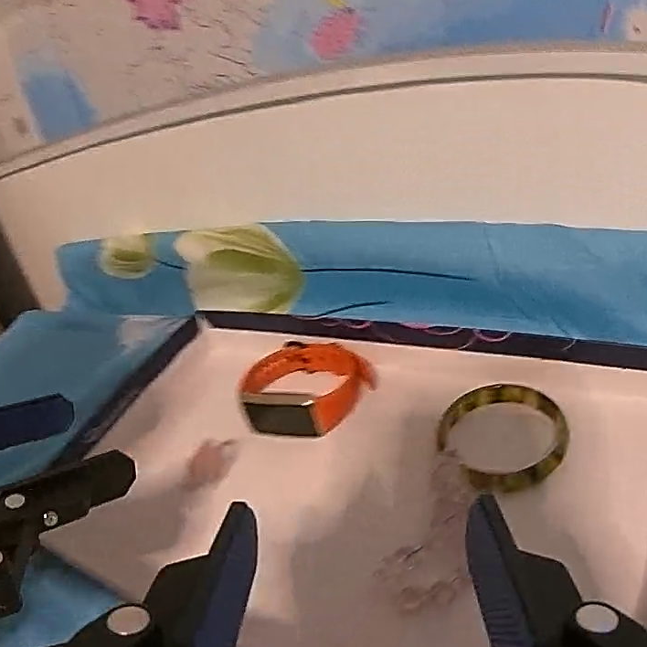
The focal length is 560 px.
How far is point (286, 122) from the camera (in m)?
0.357
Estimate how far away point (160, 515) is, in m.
0.267
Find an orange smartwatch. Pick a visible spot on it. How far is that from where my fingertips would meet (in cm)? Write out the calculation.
Where the fingertips would meet: pixel (363, 530), depth ≈ 12.9 cm
Orange smartwatch: pixel (281, 414), depth ≈ 28.2 cm
Forward = object depth − fingertip depth = 28.2 − 12.9 = 15.3 cm
Right of the fingertips ≈ -4.0 cm
Down from the fingertips ≈ -1.7 cm
Distance = √(forward² + right² + down²) = √(15.3² + (-4.0)² + (-1.7)²) = 15.9 cm
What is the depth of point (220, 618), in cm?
8.7
